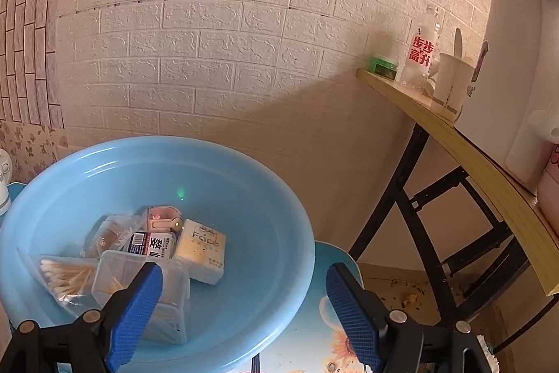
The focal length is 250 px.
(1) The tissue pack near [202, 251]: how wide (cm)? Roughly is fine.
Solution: 5cm
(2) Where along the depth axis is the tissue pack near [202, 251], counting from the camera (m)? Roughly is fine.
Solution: 0.23m
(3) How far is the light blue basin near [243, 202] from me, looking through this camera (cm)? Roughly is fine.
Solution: 25cm
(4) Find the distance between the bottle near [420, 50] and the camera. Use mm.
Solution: 362mm
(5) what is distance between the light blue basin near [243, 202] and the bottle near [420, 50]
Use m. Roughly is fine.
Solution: 0.49m
